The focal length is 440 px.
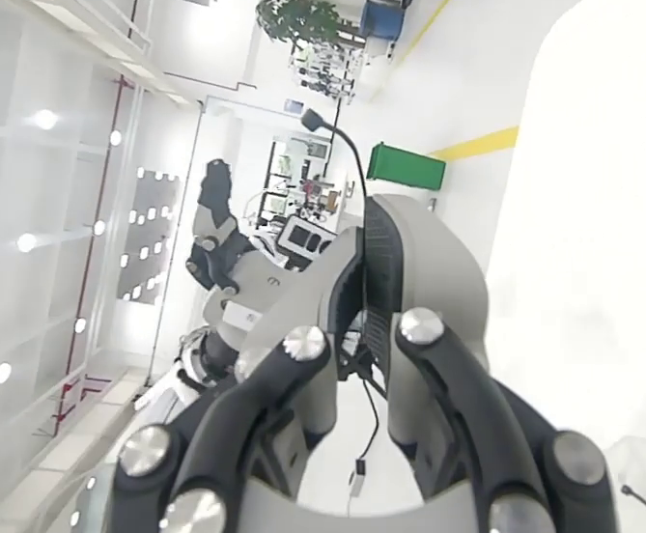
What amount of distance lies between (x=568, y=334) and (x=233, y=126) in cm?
731.3

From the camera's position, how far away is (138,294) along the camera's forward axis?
7690mm

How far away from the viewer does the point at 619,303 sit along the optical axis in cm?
28.4

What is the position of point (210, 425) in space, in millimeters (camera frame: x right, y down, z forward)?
(-18, 25, 75)

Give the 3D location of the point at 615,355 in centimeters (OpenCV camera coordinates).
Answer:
(20.0, 5.9, 28.1)

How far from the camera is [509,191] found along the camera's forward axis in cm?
47.4

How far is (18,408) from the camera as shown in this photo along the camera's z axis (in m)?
6.560

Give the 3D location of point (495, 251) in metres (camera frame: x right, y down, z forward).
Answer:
(0.201, -0.019, 0.478)

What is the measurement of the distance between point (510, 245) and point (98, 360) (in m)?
8.538

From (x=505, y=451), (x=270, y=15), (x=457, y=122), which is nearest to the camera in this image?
(x=505, y=451)

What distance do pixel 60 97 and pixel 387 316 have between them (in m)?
7.527

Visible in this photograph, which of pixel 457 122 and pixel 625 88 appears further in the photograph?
pixel 457 122

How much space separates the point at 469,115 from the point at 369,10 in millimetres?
2991

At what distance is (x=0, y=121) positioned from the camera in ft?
17.834

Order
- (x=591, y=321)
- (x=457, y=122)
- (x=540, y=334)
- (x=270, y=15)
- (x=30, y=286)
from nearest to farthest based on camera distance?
1. (x=591, y=321)
2. (x=540, y=334)
3. (x=457, y=122)
4. (x=270, y=15)
5. (x=30, y=286)

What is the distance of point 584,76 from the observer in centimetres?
36.5

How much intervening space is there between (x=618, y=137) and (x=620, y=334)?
154 millimetres

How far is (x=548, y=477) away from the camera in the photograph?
0.066 meters

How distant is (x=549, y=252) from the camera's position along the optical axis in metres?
0.374

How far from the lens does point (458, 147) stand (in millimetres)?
2488

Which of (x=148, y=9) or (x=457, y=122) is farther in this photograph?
(x=148, y=9)

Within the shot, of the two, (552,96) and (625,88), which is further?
(552,96)

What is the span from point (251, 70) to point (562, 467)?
24.553ft
